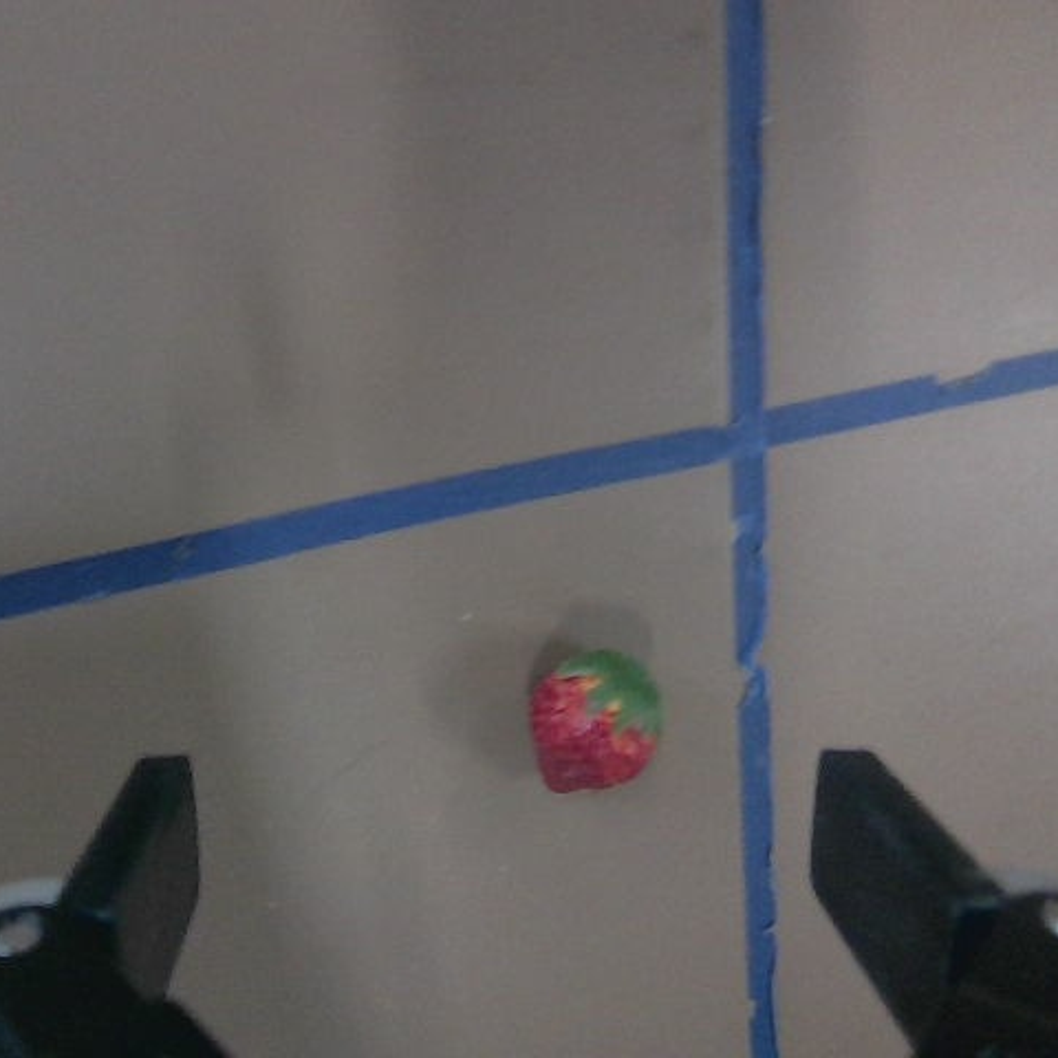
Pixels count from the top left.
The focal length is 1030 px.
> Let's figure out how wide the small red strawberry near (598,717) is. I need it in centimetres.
3.0 centimetres
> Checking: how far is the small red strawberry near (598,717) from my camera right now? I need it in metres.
0.238 metres
